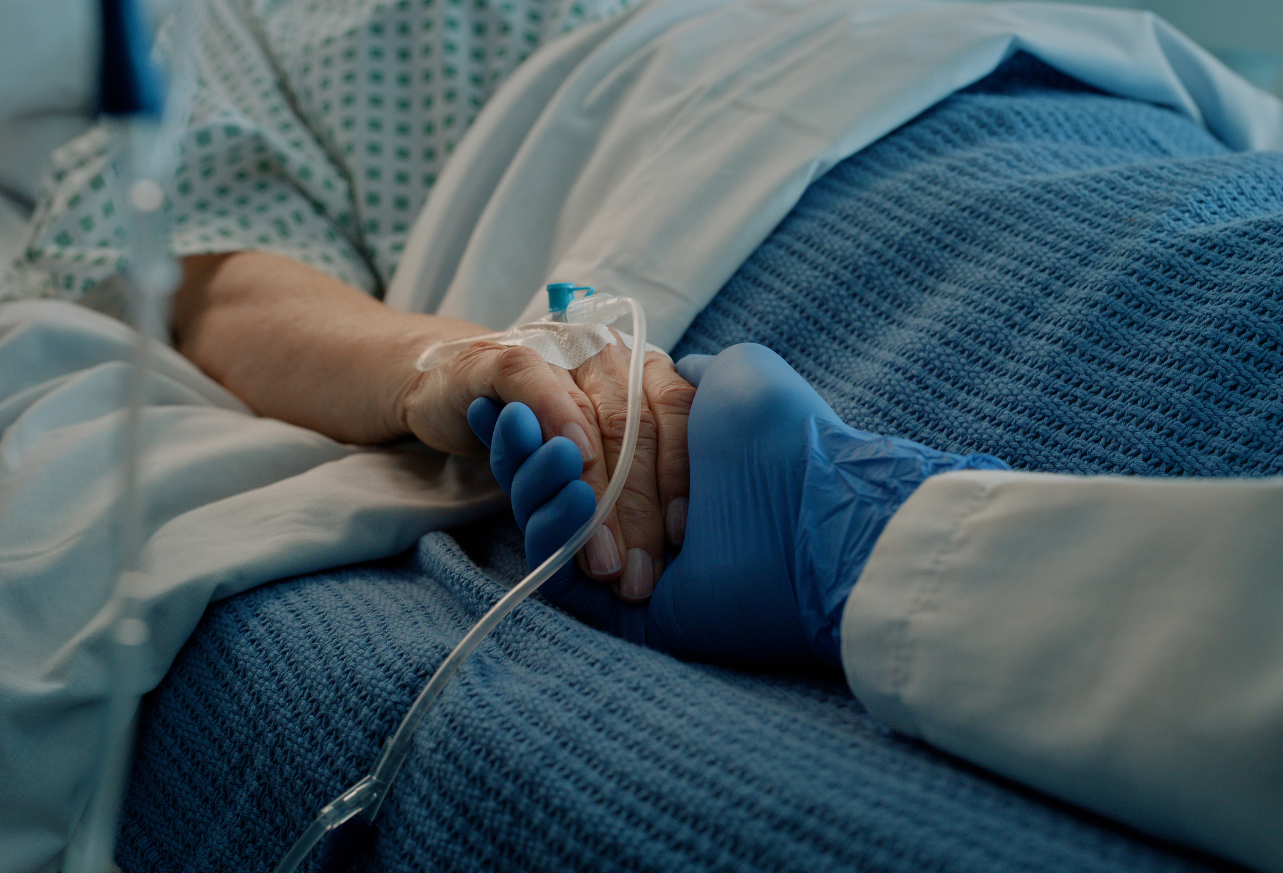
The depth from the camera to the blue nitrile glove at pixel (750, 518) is 17.3 inches.
